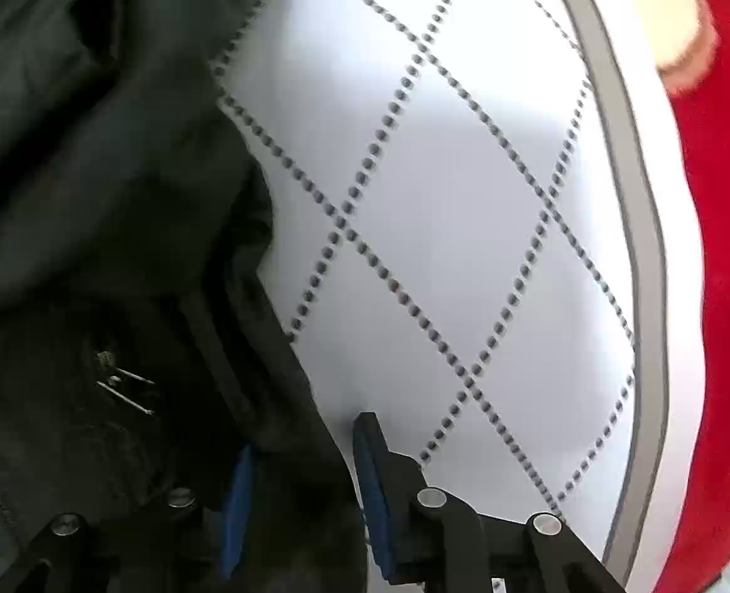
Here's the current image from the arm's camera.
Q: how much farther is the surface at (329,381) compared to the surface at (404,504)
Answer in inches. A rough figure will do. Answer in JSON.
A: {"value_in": 2}
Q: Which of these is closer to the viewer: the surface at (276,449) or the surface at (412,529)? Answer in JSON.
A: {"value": "surface at (412,529)"}
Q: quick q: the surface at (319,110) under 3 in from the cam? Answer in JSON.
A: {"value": false}
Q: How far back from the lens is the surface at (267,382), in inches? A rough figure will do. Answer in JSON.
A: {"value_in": 4}
